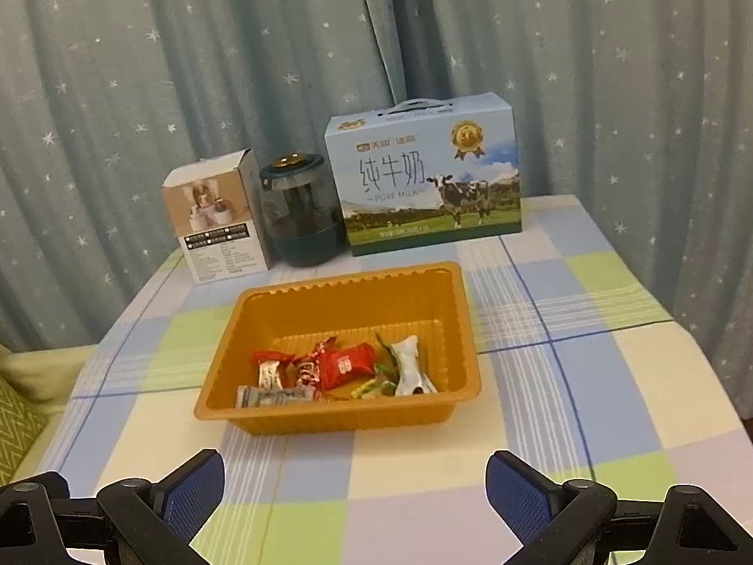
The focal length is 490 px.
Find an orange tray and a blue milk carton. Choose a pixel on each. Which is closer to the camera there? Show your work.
Orange tray: at (409, 300), depth ≈ 57.6 cm
Blue milk carton: at (423, 171), depth ≈ 67.6 cm
Depths: 57.6 < 67.6
Closer to the camera: orange tray
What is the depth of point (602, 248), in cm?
64.3
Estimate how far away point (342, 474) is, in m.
0.443
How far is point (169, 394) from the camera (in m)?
0.585
